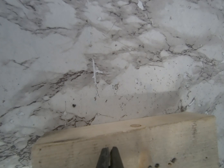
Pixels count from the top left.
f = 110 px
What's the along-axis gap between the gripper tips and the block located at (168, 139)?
0.006 meters
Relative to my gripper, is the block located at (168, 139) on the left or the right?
right
